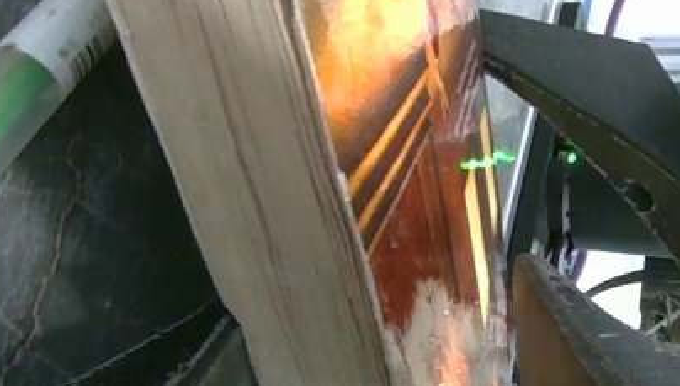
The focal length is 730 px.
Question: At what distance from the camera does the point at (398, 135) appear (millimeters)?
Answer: Approximately 121 millimeters.

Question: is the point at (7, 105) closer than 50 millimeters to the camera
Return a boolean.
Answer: False

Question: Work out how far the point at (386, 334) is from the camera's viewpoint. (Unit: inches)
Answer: 4.2 inches, roughly.

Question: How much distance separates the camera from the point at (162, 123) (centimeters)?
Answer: Somewhere near 9.3 centimeters.

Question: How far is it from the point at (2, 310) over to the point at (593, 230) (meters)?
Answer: 0.298 meters or so.

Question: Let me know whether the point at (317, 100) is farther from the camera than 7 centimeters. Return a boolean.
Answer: True

